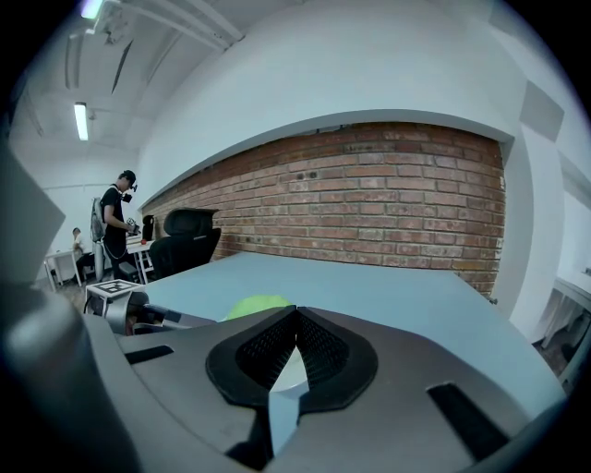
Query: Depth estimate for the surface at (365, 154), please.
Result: About 52.7 centimeters
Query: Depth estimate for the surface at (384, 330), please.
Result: About 6.6 centimeters
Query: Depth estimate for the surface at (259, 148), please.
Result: About 74.1 centimeters
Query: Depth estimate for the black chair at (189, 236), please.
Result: About 61.9 centimeters
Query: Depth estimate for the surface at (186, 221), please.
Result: About 58.2 centimeters
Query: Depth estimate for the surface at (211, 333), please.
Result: About 6.1 centimeters
